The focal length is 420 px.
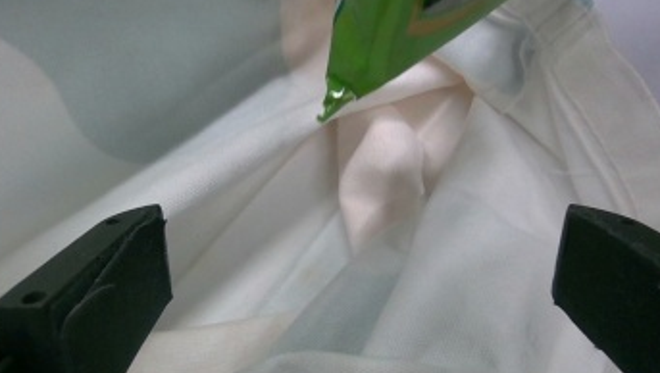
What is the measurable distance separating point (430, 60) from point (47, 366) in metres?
0.196

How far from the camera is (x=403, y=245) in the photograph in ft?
0.524

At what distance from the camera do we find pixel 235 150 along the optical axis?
0.166 m

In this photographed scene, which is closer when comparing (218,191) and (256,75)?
(218,191)

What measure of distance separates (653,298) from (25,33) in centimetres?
17.9

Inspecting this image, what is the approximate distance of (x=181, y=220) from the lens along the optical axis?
14.8cm

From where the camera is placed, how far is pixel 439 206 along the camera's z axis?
15.8 cm

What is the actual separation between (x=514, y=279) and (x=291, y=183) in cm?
9.1

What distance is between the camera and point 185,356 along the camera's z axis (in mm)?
137

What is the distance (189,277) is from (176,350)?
26 millimetres

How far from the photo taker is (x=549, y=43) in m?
0.182

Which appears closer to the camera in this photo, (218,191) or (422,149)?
(218,191)

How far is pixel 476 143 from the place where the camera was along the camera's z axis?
18.6 centimetres

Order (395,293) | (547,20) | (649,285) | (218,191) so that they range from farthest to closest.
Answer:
(547,20), (218,191), (395,293), (649,285)

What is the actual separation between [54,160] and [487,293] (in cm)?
15.5

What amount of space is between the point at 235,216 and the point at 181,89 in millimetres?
56

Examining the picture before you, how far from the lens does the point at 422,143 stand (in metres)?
0.210

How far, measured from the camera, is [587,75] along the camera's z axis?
0.174m

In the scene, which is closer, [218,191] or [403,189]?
[218,191]

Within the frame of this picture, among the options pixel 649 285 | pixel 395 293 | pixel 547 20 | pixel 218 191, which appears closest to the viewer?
pixel 649 285

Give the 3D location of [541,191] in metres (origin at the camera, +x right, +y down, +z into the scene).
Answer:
(0.092, 0.002, 0.183)

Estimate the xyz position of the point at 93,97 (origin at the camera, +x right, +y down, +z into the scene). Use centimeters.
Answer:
(-8.8, -3.3, 15.2)

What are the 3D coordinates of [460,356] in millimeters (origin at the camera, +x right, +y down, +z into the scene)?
(36, 48, 116)
